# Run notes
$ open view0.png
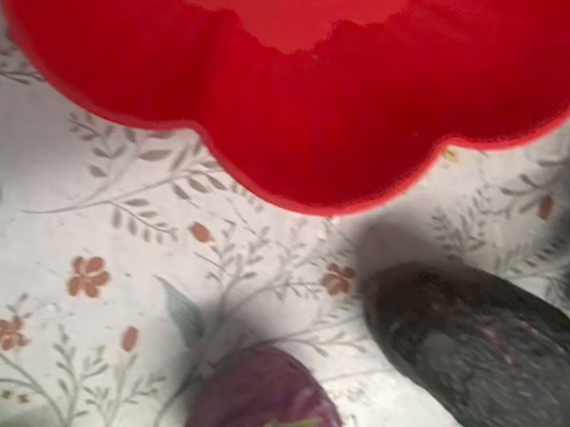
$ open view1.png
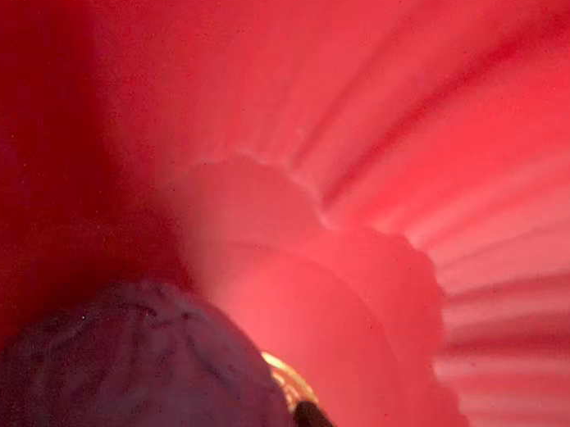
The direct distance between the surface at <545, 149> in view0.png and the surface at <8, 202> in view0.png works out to 234 millimeters.
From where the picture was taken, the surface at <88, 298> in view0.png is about 212 millimeters away.
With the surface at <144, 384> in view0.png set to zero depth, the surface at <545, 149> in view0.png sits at 47 millimeters.
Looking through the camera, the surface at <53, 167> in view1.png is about 91 millimeters away.
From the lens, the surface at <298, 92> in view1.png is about 107 millimeters away.
